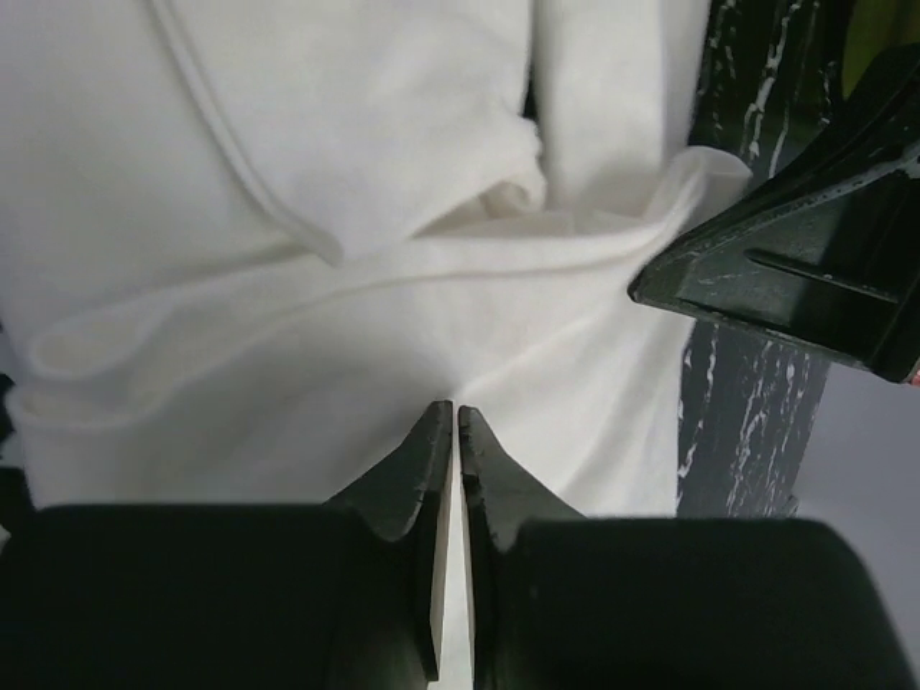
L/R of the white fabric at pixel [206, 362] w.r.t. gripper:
left
